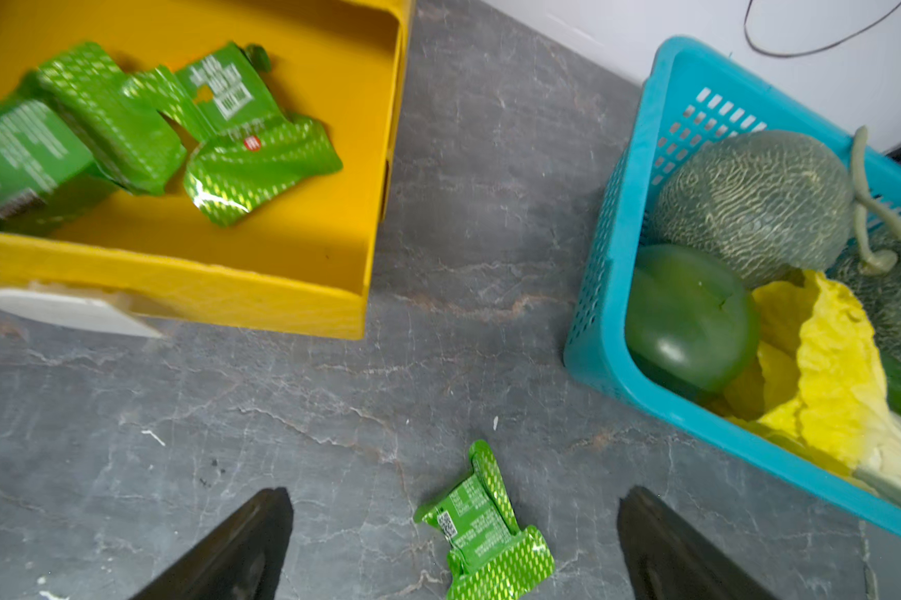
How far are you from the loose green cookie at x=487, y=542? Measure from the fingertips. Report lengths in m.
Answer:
0.142 meters
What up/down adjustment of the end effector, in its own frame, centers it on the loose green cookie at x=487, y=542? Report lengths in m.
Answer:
0.124 meters down
